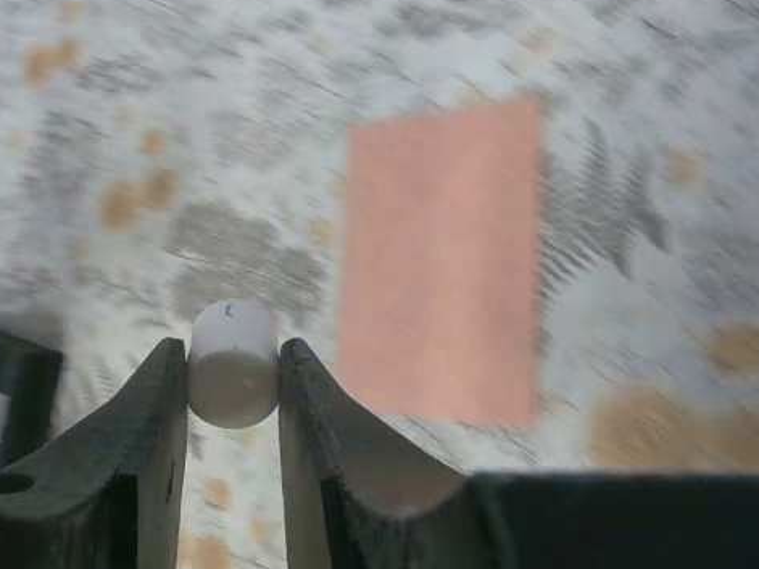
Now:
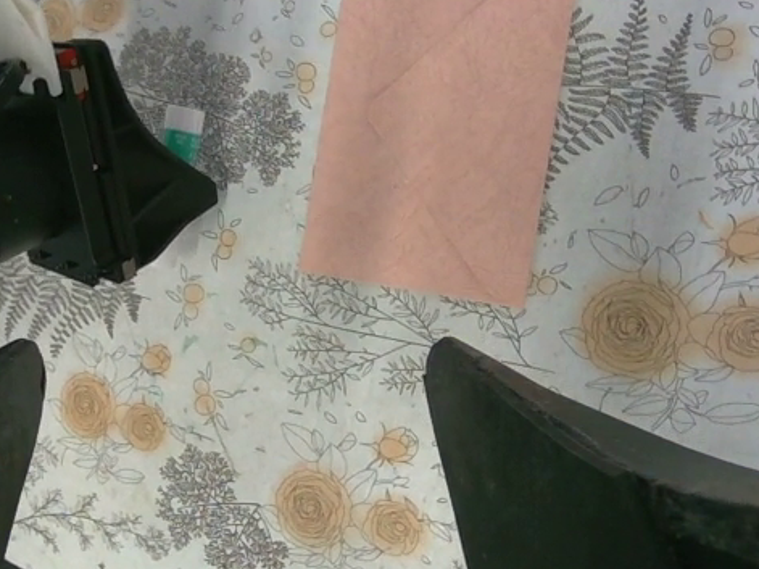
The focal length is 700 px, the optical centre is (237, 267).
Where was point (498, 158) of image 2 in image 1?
[492, 290]
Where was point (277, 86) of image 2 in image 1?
[300, 241]
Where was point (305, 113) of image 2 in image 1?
[325, 263]
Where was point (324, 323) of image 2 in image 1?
hidden
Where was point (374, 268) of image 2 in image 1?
[395, 399]
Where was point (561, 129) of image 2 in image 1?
[543, 257]
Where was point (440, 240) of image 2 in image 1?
[450, 369]
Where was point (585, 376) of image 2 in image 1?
hidden
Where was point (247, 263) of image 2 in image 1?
hidden
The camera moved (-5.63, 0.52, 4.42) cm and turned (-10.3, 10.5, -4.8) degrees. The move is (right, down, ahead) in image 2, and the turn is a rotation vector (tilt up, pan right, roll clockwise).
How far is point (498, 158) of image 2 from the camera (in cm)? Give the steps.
Match in image 1: (492, 290)
Lens distortion: small
Corrected for the turn = (492, 290) rotated by (10.3, -10.5, 4.8) degrees = (358, 180)
Parallax in x = 358 - 498 = -140 px
Pixels from centre = 358 - 237 = 121 px
Depth = (focal length × move right - pixels from centre × move ahead) / parallax = (700 × (-5.63) - 121 × 4.42) / (-140) = (-3941 - 534.82) / (-140) = -4475.82 / (-140) = 32.0 cm
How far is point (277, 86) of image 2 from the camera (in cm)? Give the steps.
Match in image 1: (300, 241)
Lens distortion: small
Corrected for the turn = (300, 241) rotated by (10.3, -10.5, 4.8) degrees = (179, 113)
Parallax in x = 179 - 277 = -98 px
Pixels from centre = 179 - 237 = -58 px
Depth = (focal length × move right - pixels from centre × move ahead) / parallax = (700 × (-5.63) - (-58) × 4.42) / (-98) = (-3941 - (-256.36)) / (-98) = -3684.64 / (-98) = 37.6 cm
